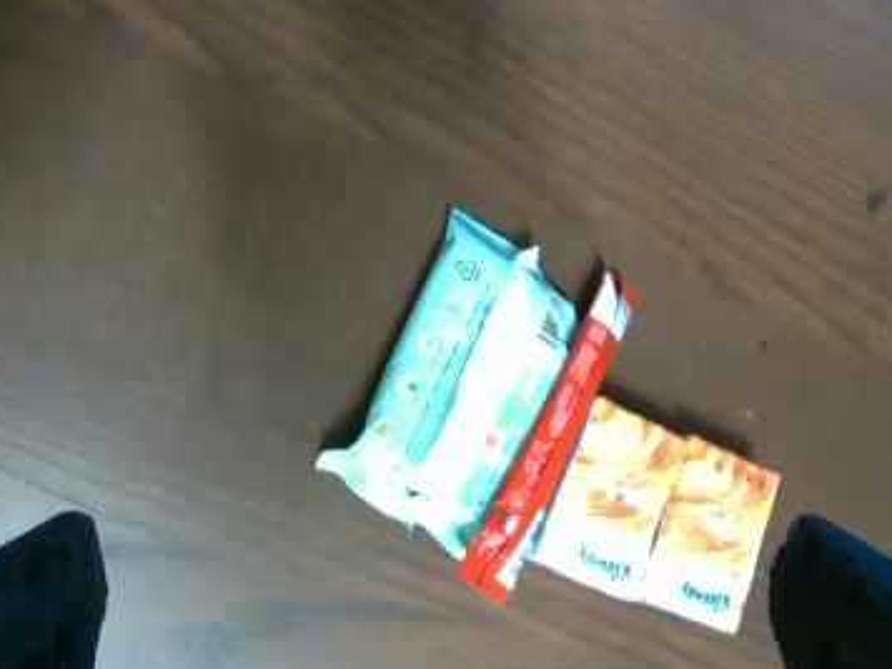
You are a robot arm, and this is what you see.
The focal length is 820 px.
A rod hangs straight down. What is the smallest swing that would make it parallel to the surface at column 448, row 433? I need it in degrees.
86
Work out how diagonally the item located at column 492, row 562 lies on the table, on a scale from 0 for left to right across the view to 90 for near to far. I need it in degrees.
59
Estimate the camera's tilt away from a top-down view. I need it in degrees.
19
